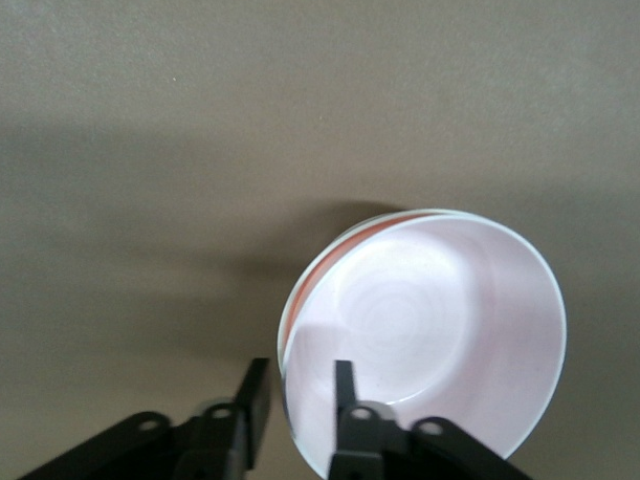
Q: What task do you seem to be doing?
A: Possibly grasping or stacking nested containers
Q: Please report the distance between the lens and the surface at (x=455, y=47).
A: 16.9 centimeters.
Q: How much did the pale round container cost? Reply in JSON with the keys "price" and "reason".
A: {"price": null, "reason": "I can't tell the price from a photo"}
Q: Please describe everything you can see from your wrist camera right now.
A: A few round containers, nested together, rest on a plain greyish-tan surface. The innermost one is pale and empty, with an orange-pink rim and a whitish rim showing behind it. Two black gripper fingers reach in from the bottom edge, and soft shadows fall across the surface.
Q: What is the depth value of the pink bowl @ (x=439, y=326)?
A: 18.4 centimeters.
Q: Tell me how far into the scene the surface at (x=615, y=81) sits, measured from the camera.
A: 17.3 centimeters.
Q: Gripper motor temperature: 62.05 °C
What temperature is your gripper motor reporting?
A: 62.05 °C
